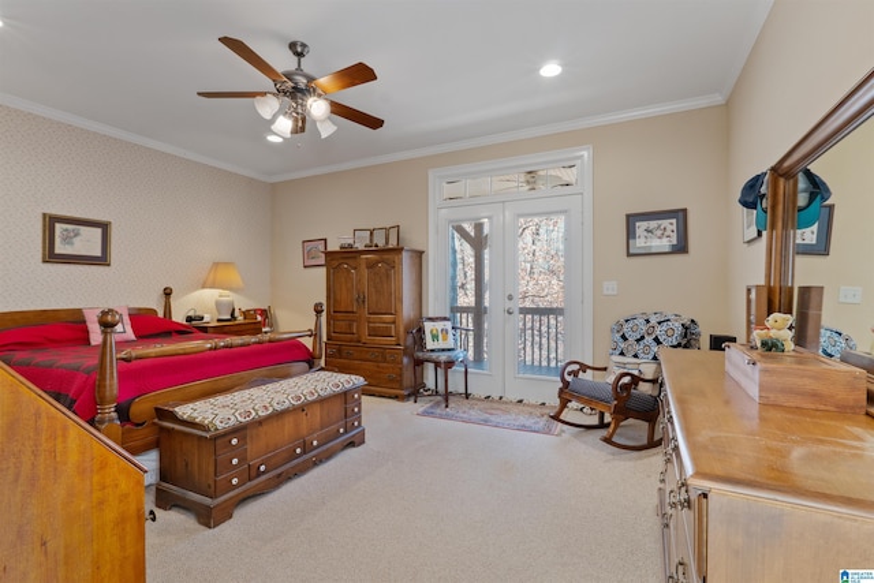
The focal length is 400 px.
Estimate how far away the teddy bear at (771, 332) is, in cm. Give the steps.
Edge pixels: (752, 333), (792, 333)
Physical span ≈ 13.2 cm
Apparent span = 792 - 752 = 40 px
Distance = focal length × physical span / apparent span = 400 × 13.2 / 40 = 132.0 cm
